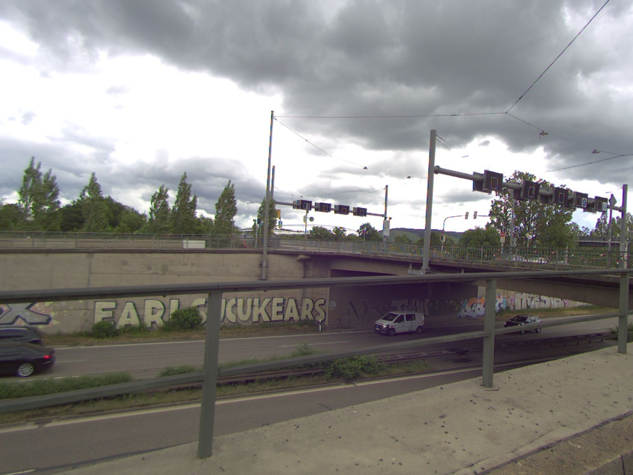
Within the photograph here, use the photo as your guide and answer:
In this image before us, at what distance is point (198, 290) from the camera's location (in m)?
33.1

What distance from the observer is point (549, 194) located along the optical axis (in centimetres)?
3091

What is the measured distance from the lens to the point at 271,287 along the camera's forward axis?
118ft

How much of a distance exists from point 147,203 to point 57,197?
31.8ft

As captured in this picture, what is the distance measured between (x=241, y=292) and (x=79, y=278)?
463 inches

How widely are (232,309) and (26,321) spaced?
13938 millimetres

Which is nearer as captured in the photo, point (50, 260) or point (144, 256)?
point (50, 260)

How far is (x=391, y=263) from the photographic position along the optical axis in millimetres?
30298

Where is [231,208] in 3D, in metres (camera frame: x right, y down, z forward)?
(-9.38, -3.12, 45.38)

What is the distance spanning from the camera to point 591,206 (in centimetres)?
3379

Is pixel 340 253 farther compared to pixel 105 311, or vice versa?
pixel 340 253

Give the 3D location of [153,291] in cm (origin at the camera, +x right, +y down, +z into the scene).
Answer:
(-1250, 398, 3152)

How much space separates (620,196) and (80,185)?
5186 cm

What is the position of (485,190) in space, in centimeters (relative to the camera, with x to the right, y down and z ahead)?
(1214, -323, 2848)

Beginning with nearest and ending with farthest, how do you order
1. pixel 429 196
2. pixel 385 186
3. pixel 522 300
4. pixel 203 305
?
1. pixel 429 196
2. pixel 203 305
3. pixel 522 300
4. pixel 385 186

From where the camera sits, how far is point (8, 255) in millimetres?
27473

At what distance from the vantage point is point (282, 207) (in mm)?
54903

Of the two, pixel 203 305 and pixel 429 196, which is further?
pixel 203 305

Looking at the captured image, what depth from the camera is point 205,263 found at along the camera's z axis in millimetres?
33354

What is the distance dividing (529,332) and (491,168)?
18307 millimetres

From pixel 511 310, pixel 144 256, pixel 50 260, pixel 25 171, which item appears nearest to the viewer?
pixel 50 260

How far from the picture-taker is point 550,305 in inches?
2237

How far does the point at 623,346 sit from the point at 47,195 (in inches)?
2180
